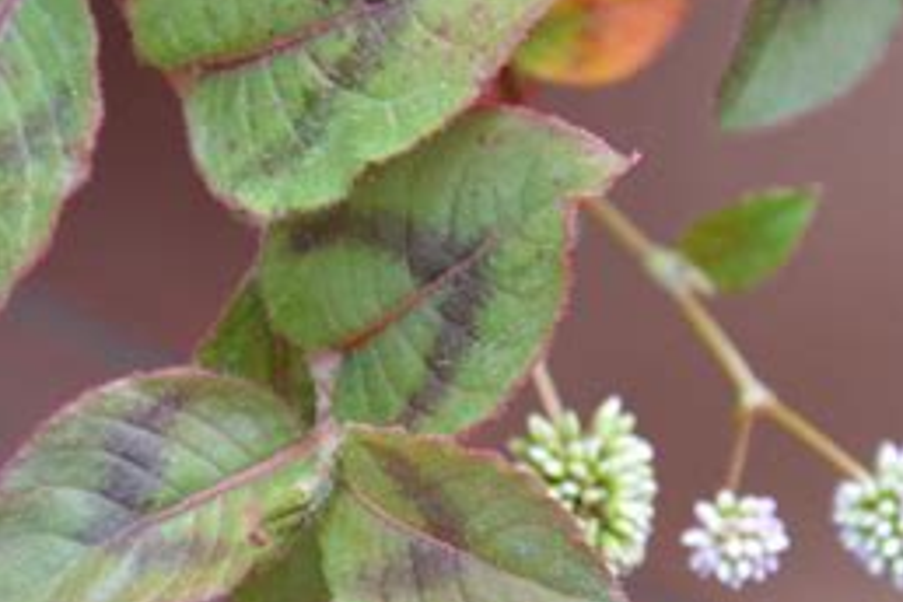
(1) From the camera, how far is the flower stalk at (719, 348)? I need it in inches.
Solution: About 8.7in
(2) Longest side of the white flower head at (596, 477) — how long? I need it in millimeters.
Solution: About 10mm
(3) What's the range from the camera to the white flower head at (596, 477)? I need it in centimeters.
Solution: About 19.6cm
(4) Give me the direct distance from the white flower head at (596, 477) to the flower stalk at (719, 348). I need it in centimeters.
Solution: About 2.7cm
